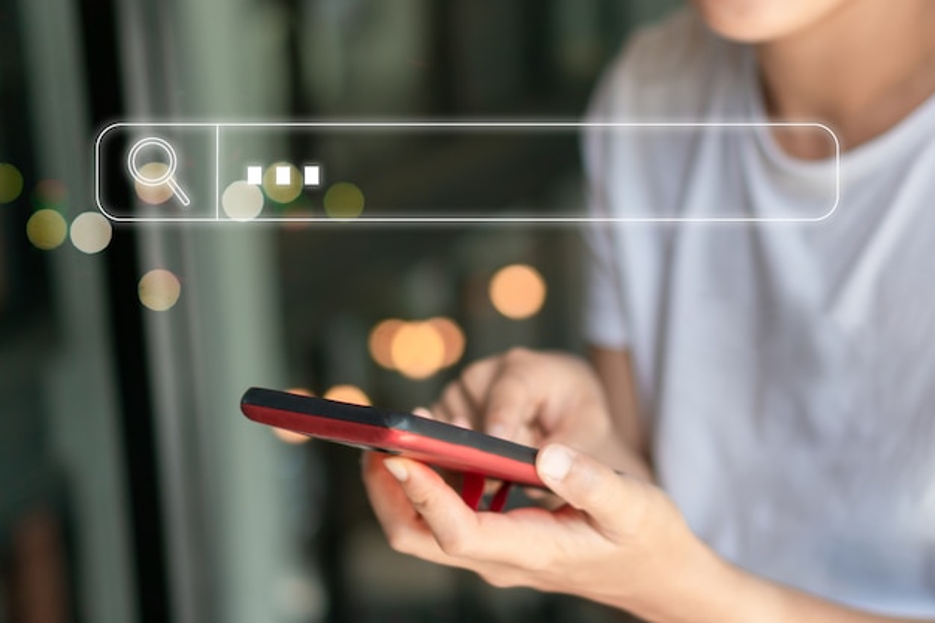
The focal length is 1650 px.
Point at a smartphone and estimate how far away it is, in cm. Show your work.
Position in the image: (396, 435)
Edge pixels: (241, 399), (533, 468)
Size in pixels = sqrt((533 - 241)**2 + (468 - 399)**2) = 300 px
True size ~ 13.5 cm
Distance from the camera = focal length * true size / size in pixels = 1650 * 13.5 / 300 = 74.2 cm
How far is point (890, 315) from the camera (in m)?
0.88
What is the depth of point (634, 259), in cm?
103.2
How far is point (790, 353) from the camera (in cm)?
93.7
